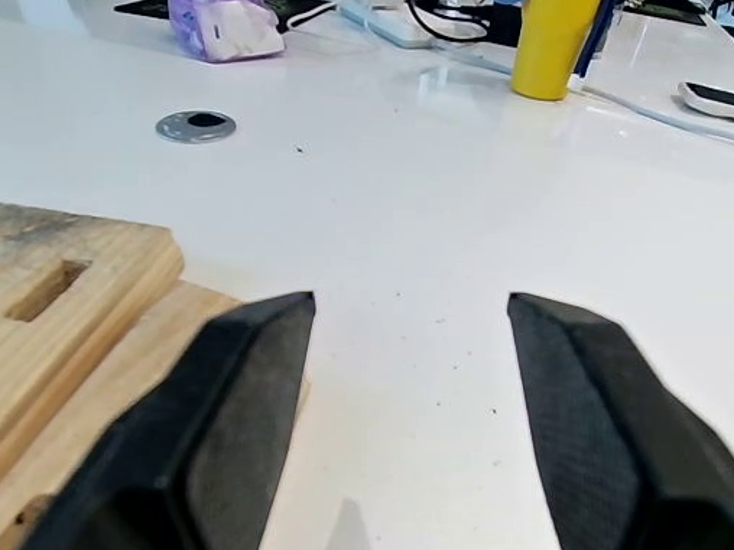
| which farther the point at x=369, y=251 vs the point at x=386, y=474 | the point at x=369, y=251 |
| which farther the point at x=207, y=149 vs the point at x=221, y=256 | the point at x=207, y=149 |
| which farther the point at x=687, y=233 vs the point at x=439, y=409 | the point at x=687, y=233 |
